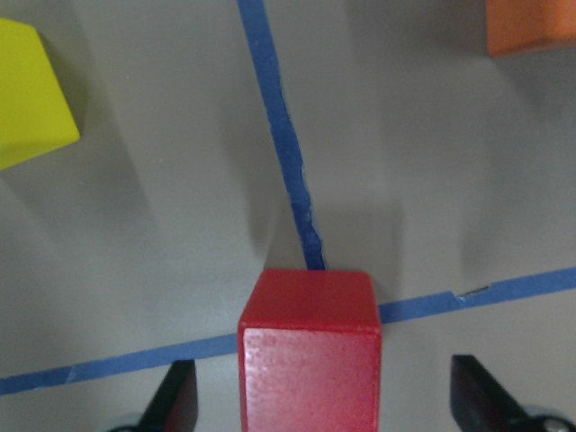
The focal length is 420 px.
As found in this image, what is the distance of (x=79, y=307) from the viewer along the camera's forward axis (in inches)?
8.04

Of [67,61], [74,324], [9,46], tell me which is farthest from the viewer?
[74,324]

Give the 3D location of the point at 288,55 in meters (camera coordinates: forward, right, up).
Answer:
(0.165, -0.001, 0.063)

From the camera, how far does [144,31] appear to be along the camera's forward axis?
0.168 metres

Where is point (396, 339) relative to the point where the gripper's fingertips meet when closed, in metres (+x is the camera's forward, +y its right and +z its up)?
(0.031, 0.037, 0.001)

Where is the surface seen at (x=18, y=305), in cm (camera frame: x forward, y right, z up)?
(20.8, -13.5, -4.5)

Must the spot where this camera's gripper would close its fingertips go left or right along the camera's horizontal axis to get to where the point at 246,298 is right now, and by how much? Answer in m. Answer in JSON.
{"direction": "left", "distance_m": 0.032}

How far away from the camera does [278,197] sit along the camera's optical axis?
0.180 metres

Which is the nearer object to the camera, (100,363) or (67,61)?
(67,61)

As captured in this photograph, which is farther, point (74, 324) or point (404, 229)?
point (74, 324)

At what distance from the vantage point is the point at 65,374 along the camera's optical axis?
21.5 cm

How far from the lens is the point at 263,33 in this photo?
0.164 metres

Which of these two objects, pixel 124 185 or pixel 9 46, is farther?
pixel 124 185

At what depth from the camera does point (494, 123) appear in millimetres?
163

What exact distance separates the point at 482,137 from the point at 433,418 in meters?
0.133

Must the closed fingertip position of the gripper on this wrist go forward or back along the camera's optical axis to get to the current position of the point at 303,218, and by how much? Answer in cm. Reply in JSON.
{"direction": "forward", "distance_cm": 2.1}

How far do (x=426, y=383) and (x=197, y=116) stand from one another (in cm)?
15.9

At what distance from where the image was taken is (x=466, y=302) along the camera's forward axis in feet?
0.600

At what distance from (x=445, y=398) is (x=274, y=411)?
9.3 centimetres

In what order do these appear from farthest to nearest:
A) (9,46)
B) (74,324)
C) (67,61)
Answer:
(74,324) > (67,61) > (9,46)

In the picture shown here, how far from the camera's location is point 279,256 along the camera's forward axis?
18.7cm

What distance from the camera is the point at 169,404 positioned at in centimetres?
11.7

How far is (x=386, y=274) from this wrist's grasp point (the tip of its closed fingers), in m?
0.050

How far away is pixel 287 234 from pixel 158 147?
67 mm

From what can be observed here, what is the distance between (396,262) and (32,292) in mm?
175

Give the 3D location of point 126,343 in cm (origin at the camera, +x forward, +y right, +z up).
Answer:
(20.7, -8.1, -6.3)

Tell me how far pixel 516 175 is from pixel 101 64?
174 millimetres
